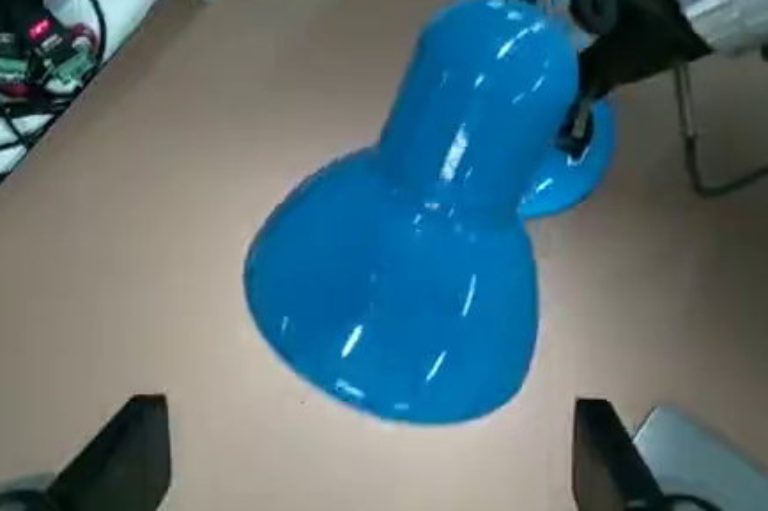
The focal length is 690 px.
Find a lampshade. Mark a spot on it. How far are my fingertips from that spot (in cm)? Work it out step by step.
Where the fingertips would meet: pixel (375, 407), depth ≈ 15.6 cm
Lampshade: pixel (418, 282), depth ≈ 22.7 cm
Forward = object depth − fingertip depth = 22.7 − 15.6 = 7.1 cm
Right of the fingertips ≈ 1.0 cm
Down from the fingertips ≈ -1.8 cm
Straight-line distance = √(forward² + right² + down²) = √(7.1² + 1.0² + (-1.8)²) = 7.4 cm
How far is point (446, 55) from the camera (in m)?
0.226
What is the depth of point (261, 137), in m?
0.547
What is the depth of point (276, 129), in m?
0.547
